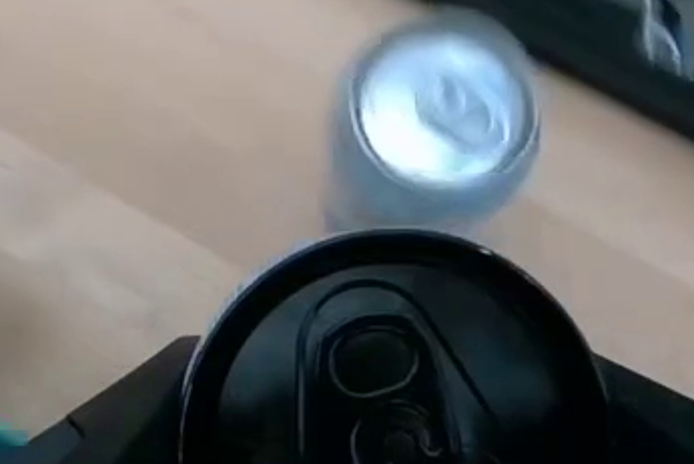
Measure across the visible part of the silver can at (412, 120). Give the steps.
Real size: about 5.8 cm
Opposite edges: (333, 119), (537, 122)
Apparent size = sqrt((537 - 333)^2 + (122 - 119)^2) = 204 px
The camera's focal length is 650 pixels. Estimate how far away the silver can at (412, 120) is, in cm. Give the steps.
Distance = focal length * real size / apparent size = 650 * 5.8 / 204 = 18.5 cm
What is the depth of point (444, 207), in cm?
18.4
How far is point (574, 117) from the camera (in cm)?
30.8
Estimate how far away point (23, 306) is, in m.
0.291
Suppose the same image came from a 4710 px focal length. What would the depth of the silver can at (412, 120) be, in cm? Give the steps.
Distance = focal length * real size / apparent size = 4710 * 5.8 / 204 = 133.9 cm
